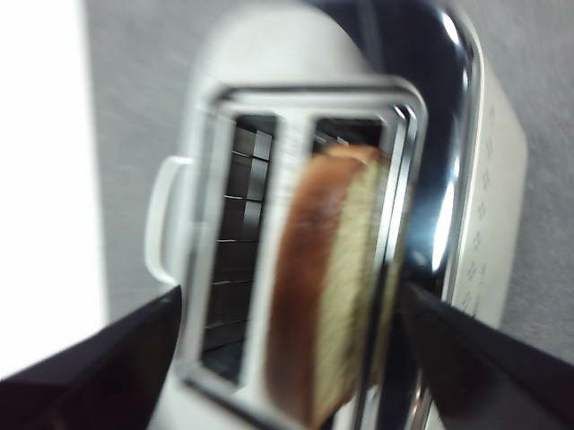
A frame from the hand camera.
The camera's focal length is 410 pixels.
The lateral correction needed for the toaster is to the right.
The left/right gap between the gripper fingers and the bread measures 10 mm right.
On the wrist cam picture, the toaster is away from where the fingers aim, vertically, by 67 mm up.
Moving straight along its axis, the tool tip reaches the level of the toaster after 62 mm.
